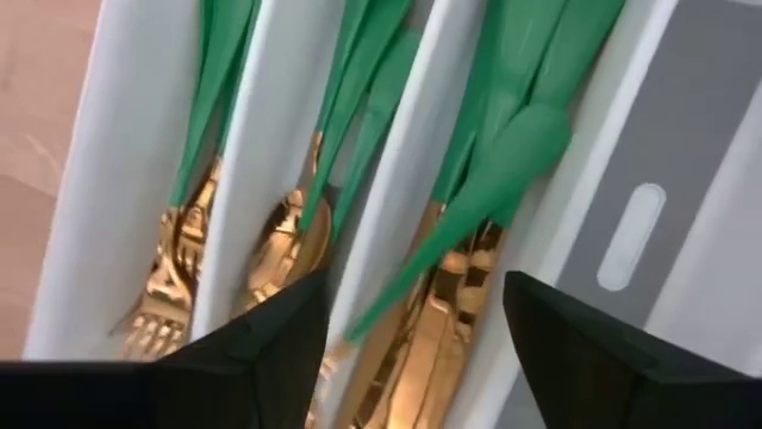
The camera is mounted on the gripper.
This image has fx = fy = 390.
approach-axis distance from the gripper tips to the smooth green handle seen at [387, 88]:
68 millimetres.
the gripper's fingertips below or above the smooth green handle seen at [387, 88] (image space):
Below.
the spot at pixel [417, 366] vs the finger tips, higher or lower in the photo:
Lower.
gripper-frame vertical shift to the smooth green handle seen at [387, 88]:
49 millimetres up.
